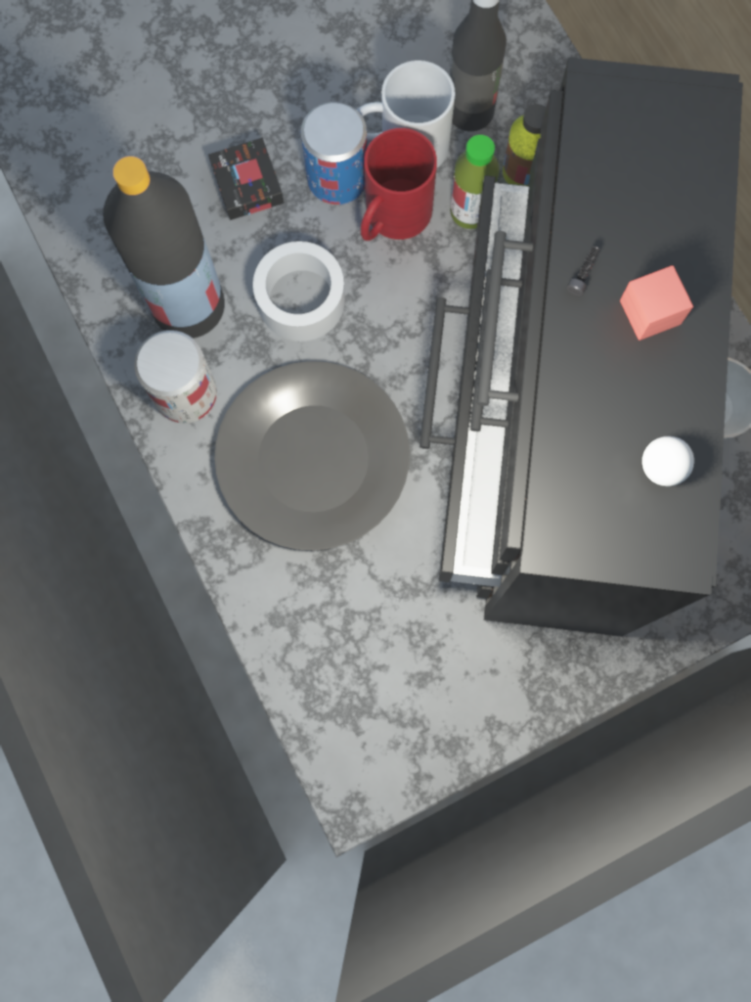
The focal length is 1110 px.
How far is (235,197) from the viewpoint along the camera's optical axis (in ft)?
4.325

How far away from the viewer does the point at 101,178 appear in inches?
53.37

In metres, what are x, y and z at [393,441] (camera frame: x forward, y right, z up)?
(1.263, 0.021, 0.067)

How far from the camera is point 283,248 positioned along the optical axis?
1.282m

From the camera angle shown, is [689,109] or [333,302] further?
[333,302]

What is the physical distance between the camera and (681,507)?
90.9 centimetres

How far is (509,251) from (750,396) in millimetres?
322

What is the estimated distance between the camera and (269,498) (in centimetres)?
126.1

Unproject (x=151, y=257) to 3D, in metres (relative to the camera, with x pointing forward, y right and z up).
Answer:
(1.093, -0.221, 0.239)

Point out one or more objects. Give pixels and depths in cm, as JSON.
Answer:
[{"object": "ball", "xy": [668, 461], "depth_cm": 87.8}, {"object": "box", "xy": [246, 178], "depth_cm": 132.3}]

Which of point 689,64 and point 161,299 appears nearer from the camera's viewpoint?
point 161,299

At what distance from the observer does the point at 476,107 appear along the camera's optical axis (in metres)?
1.314

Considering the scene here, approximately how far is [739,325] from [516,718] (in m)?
0.531

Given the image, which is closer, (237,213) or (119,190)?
(119,190)

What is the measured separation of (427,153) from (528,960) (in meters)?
1.312

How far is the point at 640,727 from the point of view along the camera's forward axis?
1499mm

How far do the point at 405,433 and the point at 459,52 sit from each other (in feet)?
1.399

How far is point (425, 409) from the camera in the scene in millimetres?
1147
